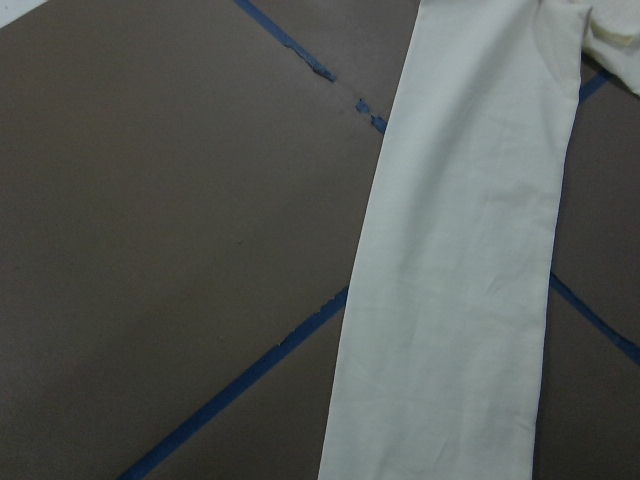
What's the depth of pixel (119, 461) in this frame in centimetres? Approximately 28.8 cm
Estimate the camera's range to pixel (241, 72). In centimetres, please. Approximately 39.2 cm
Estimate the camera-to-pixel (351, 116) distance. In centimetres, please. Approximately 37.1 cm
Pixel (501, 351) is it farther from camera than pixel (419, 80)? No
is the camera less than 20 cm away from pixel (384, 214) No
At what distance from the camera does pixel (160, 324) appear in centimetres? Approximately 31.8 cm
